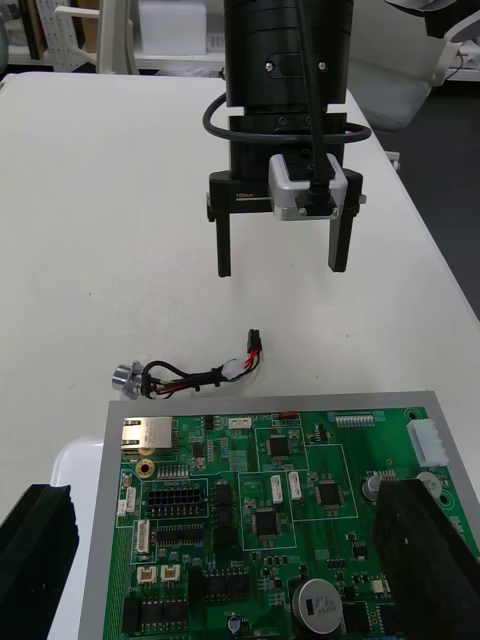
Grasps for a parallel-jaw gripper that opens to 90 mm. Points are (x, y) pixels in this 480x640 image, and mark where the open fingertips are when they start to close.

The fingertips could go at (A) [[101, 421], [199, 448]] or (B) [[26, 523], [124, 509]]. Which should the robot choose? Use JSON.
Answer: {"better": "A", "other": "misses"}

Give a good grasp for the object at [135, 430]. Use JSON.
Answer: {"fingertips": [[144, 478], [150, 404]]}

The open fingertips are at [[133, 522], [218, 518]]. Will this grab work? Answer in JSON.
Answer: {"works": false, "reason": "slips"}

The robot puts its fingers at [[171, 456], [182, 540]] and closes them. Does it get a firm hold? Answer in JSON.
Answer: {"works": false, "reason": "slips"}

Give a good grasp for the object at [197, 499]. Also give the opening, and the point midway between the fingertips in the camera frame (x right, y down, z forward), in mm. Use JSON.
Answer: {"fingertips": [[99, 509], [249, 489]], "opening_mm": 71, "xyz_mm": [-29, 86, 186]}

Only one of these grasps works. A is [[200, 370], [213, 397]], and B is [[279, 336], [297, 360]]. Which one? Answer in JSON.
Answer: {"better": "A", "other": "misses"}

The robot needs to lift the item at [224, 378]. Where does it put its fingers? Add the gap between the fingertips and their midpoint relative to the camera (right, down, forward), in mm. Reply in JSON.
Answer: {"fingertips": [[205, 367], [221, 395]], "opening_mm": 35, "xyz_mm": [-23, 64, 398]}

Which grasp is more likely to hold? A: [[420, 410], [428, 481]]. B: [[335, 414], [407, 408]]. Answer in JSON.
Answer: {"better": "A", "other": "misses"}

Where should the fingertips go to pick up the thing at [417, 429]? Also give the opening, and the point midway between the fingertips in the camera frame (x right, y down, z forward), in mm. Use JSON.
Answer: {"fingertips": [[395, 447], [454, 441]], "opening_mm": 35, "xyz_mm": [102, 69, 212]}

